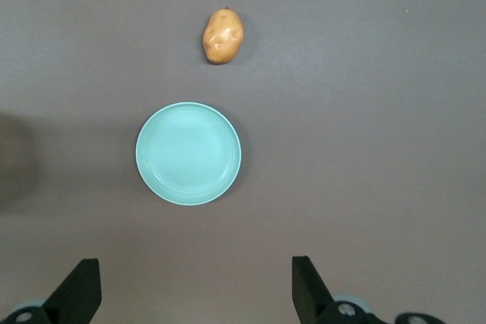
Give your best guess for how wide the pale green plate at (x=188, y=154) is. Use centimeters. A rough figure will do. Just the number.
20

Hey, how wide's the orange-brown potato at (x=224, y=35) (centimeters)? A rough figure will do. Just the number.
7

